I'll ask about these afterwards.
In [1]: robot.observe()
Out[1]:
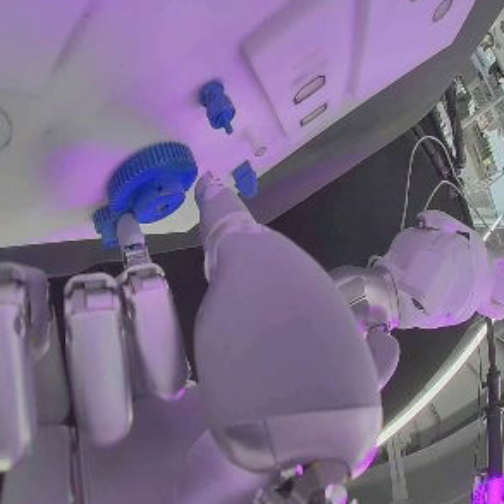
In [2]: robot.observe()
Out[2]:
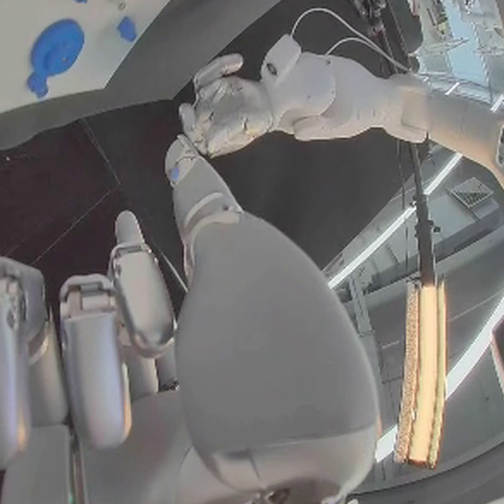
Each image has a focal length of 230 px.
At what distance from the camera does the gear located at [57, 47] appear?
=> 5 inches.
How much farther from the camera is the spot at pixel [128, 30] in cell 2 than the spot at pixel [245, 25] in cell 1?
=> 5 inches.
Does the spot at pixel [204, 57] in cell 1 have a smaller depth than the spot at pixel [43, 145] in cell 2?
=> Yes.
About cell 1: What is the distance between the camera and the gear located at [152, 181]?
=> 5 inches.
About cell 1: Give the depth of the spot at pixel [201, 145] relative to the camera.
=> 6 inches.
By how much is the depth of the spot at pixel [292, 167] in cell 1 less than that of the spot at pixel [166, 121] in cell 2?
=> 19 inches.
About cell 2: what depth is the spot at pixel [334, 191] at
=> 47 inches.
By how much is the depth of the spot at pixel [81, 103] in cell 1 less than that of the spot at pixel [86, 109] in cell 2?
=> 10 inches.
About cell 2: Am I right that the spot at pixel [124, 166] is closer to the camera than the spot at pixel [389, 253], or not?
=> Yes.
